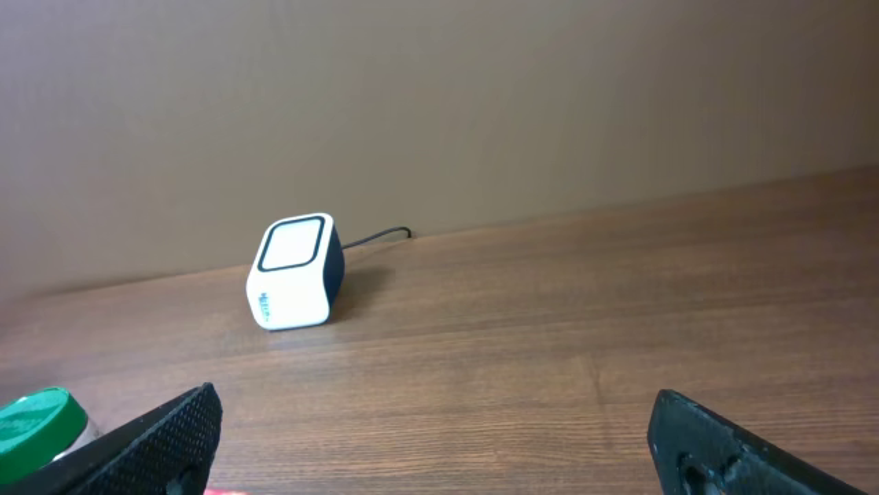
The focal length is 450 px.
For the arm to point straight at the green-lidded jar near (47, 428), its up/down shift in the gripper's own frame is 15.6 cm down.
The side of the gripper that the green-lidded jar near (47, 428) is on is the left.
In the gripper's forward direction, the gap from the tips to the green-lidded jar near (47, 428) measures 13.9 cm.
